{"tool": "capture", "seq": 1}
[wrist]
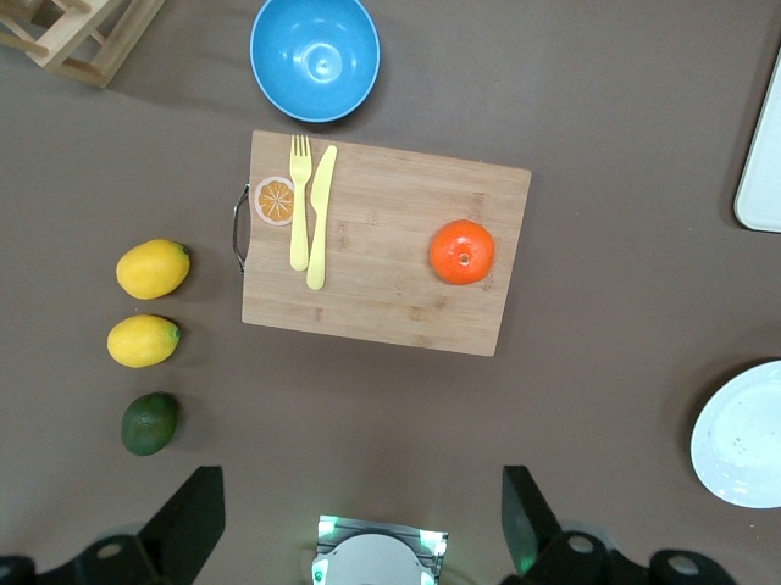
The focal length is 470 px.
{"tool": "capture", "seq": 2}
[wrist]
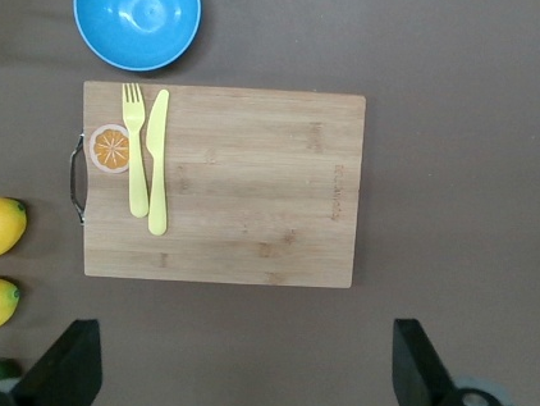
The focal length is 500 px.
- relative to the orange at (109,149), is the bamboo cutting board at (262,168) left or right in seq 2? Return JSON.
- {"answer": "right"}
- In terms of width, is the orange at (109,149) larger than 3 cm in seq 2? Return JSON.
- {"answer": true}
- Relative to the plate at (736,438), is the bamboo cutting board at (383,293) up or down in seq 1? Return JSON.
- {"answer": "up"}
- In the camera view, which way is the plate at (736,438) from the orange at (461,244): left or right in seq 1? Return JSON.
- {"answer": "right"}
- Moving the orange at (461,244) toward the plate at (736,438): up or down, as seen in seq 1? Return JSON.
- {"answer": "down"}
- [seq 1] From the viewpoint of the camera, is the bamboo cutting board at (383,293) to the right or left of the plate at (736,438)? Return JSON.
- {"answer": "left"}
